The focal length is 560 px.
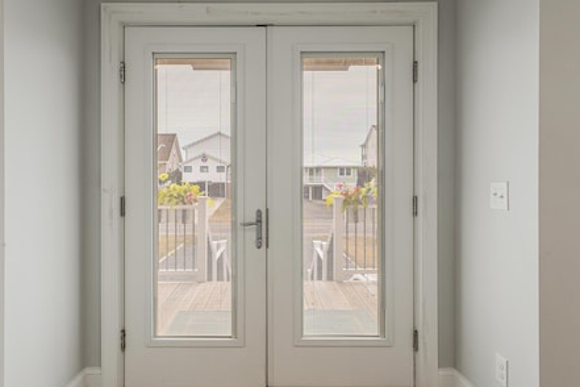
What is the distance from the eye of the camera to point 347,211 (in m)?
3.22

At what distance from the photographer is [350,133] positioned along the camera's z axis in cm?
320

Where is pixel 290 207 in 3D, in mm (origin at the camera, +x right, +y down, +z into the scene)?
(-3, 78, 3176)

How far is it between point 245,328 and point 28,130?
1590 mm

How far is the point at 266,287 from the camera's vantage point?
125 inches

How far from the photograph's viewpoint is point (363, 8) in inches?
122

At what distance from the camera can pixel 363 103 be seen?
10.5ft

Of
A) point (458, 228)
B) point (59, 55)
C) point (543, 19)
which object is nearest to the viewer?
point (543, 19)

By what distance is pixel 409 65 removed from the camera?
3195 mm

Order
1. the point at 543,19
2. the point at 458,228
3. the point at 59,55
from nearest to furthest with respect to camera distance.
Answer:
the point at 543,19
the point at 59,55
the point at 458,228

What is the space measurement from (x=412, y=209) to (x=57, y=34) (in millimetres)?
2063

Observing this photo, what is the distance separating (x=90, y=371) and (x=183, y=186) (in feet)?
3.75

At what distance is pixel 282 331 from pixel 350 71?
151cm

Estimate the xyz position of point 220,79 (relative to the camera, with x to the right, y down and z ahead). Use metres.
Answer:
(-0.39, -0.64, 3.16)

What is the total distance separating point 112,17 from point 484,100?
198 cm

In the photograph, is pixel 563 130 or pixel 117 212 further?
pixel 117 212

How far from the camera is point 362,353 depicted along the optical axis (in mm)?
3217

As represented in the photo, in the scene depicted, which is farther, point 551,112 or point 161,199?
point 161,199

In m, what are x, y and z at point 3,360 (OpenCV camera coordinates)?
(-1.10, 0.64, 2.09)

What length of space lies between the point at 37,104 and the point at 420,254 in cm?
210

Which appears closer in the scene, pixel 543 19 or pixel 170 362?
pixel 543 19

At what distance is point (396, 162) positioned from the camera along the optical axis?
10.5 feet

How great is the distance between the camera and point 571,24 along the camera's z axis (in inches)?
88.0
